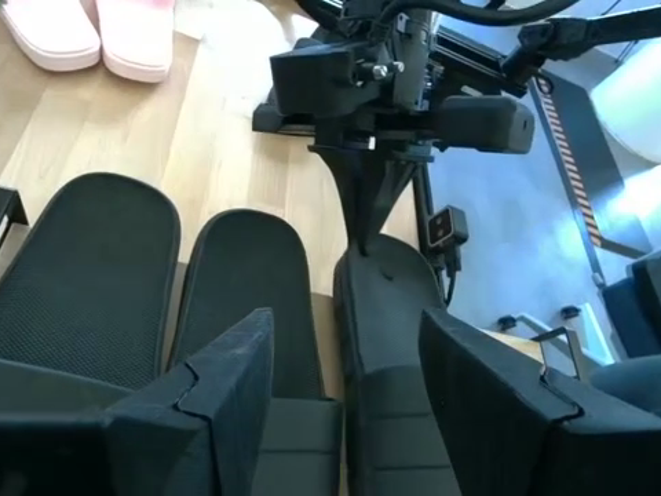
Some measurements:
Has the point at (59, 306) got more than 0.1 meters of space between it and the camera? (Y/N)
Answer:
Y
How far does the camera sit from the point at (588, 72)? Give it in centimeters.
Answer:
368.8 centimeters
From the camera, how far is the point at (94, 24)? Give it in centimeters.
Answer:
53.9 centimeters
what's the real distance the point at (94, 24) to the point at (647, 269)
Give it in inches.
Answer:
81.7 inches
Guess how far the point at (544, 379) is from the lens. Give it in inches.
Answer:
2.8 inches
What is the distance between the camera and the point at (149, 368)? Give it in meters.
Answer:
0.222 meters
